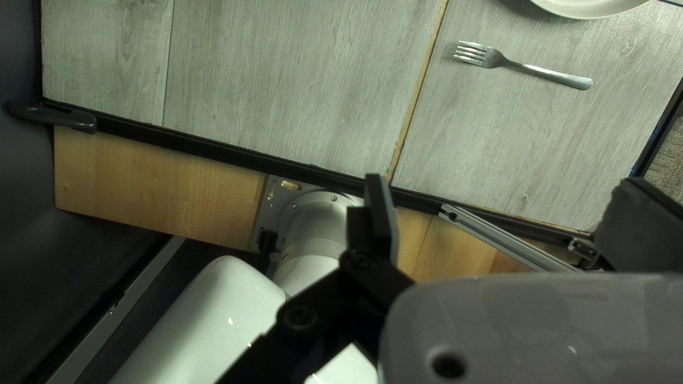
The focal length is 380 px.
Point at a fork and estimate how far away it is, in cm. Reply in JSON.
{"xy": [475, 53], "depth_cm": 46.5}
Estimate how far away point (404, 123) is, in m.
0.50
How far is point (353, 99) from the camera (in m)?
0.49
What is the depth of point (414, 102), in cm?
48.8
